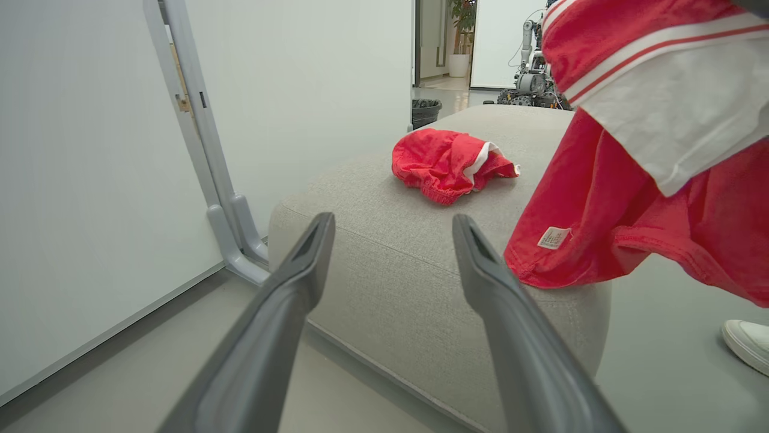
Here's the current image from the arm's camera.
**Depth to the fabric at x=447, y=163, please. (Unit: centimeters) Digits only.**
44.9

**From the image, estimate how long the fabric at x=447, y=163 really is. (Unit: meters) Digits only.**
0.170

